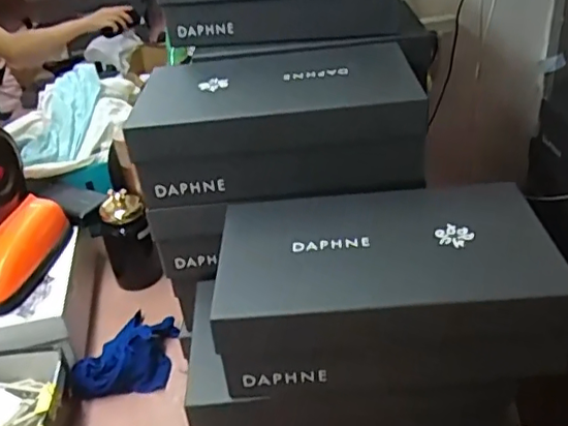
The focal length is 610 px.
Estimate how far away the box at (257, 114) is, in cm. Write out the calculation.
Edges: (124, 135), (427, 110)
Real span ≈ 34.1 cm
Span in pixels = √((427 − 124)² + (135 − 110)²) = 304 px
Distance from the camera = focal length × real span / span in pixels = 610 × 34.1 / 304 = 68.4 cm
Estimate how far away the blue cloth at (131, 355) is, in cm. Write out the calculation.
Edges: (71, 369), (171, 369)
Real span ≈ 14.0 cm
Span in pixels = 171 − 71 = 100 px
Distance from the camera = focal length × real span / span in pixels = 610 × 14.0 / 100 = 85.4 cm
